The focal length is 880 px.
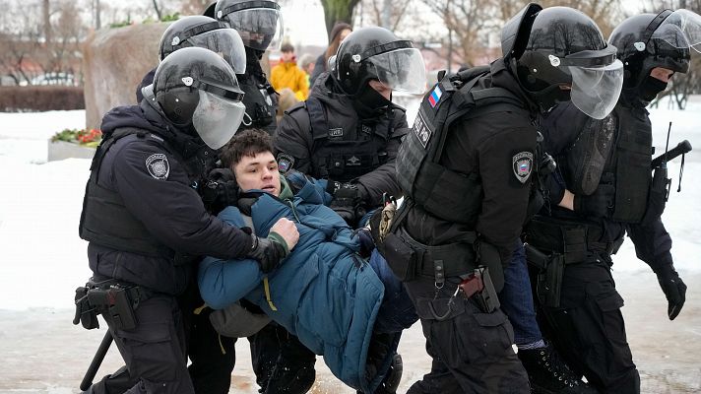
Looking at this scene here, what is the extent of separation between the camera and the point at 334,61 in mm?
4680

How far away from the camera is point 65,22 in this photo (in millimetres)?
38406

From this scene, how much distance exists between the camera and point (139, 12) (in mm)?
39469

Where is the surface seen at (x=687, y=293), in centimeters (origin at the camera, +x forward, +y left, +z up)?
(679, -259, -74)

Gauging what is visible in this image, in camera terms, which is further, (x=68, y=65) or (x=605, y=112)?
(x=68, y=65)

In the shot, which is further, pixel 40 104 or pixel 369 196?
pixel 40 104

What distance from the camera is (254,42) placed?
16.3 feet

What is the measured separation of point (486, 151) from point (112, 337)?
1.92 metres

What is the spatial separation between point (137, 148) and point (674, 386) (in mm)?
3222

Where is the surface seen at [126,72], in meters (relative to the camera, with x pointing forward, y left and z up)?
(11.71, 2.97, 1.65)

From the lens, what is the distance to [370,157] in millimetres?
4645

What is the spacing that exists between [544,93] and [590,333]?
123 cm

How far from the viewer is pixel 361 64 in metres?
4.52

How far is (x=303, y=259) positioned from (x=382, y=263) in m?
0.33

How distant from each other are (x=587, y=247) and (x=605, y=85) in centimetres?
95

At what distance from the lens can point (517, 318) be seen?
12.3 feet

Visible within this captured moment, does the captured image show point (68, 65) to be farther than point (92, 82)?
Yes

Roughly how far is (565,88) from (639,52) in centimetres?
94

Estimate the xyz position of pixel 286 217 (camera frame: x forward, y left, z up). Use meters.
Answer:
(3.86, 0.28, -0.09)

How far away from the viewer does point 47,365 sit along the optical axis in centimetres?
523

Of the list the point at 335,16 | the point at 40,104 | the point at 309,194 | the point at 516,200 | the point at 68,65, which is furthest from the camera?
the point at 68,65

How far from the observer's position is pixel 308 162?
4.55 meters

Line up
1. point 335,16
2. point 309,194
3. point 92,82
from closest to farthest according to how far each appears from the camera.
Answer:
point 309,194 < point 92,82 < point 335,16
